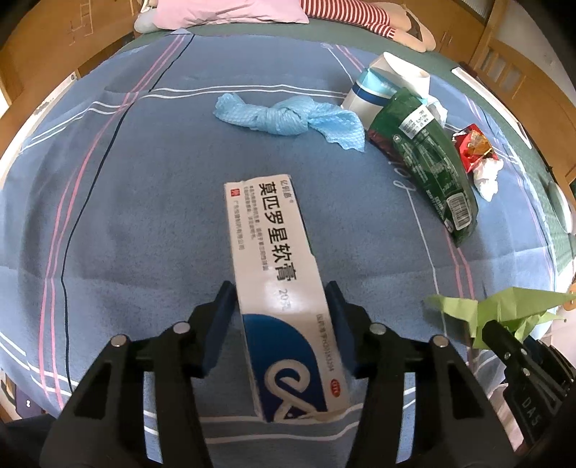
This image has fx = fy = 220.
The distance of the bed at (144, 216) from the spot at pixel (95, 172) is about 9.1 centimetres.
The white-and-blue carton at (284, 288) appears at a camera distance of 10.2 centimetres.
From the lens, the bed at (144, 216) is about 13.7 centimetres away.
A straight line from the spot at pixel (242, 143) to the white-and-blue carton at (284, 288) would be 12.9 centimetres long.
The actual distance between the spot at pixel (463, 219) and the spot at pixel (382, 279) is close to 10.2 centimetres.
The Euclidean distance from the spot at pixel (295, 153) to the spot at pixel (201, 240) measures 10.1 centimetres.
